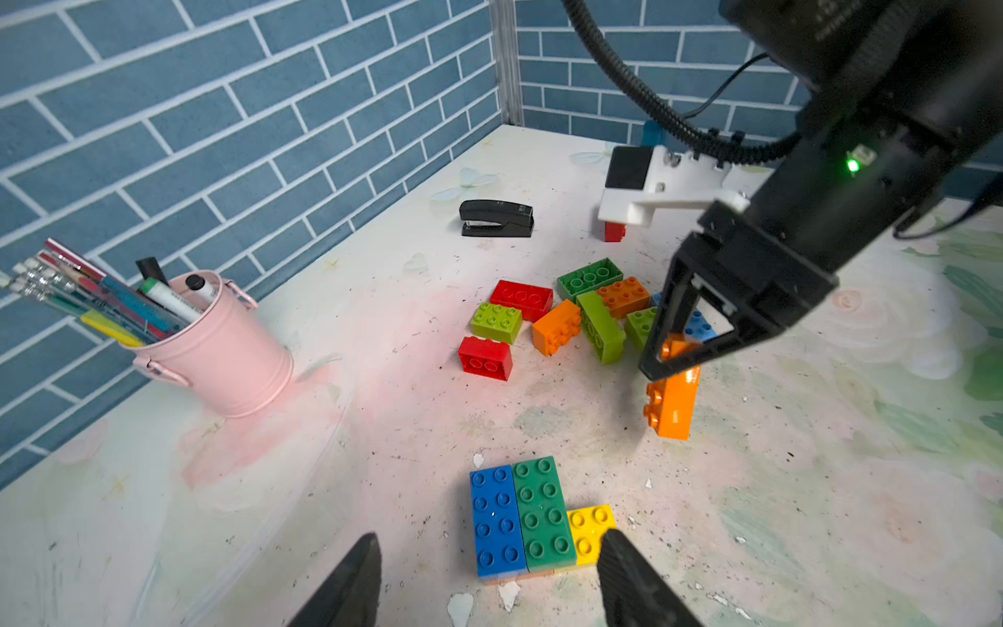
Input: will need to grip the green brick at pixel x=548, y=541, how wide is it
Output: 3.1 centimeters, roughly.
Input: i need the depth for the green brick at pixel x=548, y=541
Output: 22.8 centimeters from the camera.
